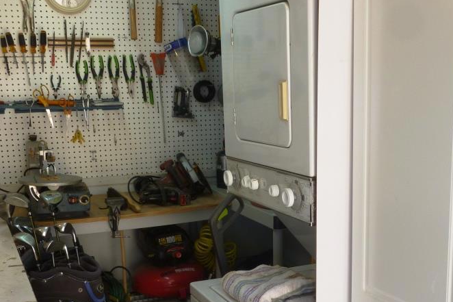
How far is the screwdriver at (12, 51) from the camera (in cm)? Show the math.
Edges: (8, 32), (17, 67)
Actual span across the view ≈ 16.7 cm
Apparent span = √((17 - 8)² + (67 - 32)²) = 36 px
Focal length ≈ 610 px
Depth = focal length × actual span / apparent span = 610 × 16.7 / 36 = 283.0 cm
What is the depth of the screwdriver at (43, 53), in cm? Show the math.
Edges: (43, 30), (42, 71)
Actual span across the view ≈ 19.2 cm
Apparent span = √((43 - 42)² + (71 - 30)²) = 41 px
Depth = focal length × actual span / apparent span = 610 × 19.2 / 41 = 285.7 cm
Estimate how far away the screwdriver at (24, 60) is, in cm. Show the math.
Edges: (21, 32), (29, 88)
Actual span across the view ≈ 25.8 cm
Apparent span = √((29 - 21)² + (88 - 32)²) = 57 px
Depth = focal length × actual span / apparent span = 610 × 25.8 / 57 = 276.1 cm
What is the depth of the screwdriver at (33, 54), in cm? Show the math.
Edges: (33, 31), (33, 73)
Actual span across the view ≈ 19.2 cm
Apparent span = 73 - 31 = 42 px
Depth = focal length × actual span / apparent span = 610 × 19.2 / 42 = 278.9 cm
